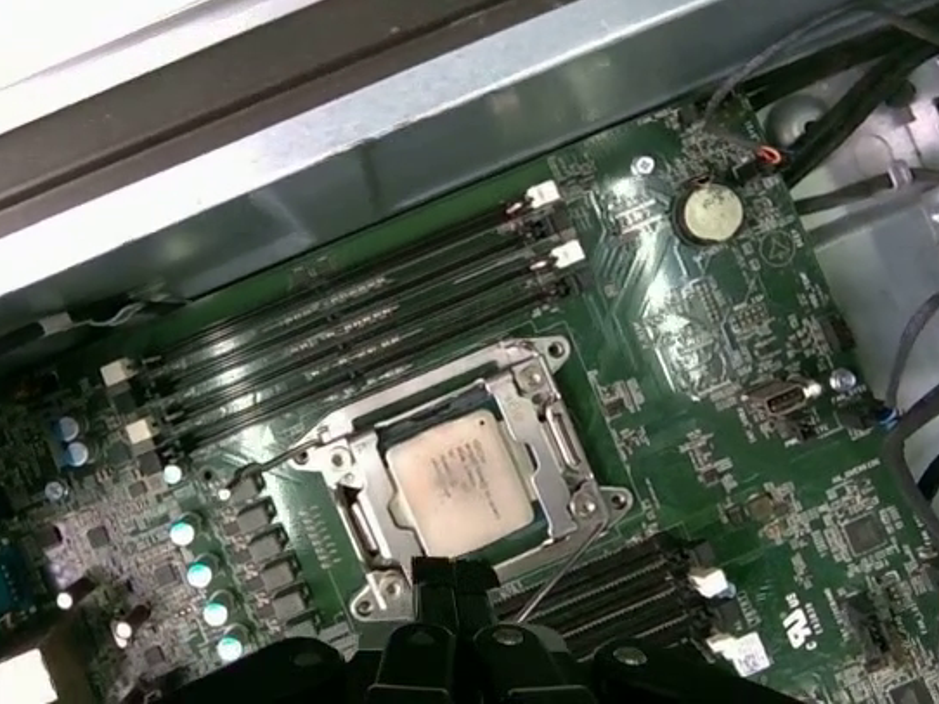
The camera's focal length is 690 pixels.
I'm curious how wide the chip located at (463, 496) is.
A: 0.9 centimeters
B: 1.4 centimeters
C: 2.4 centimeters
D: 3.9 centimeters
D
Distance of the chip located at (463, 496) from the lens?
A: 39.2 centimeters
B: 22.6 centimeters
B
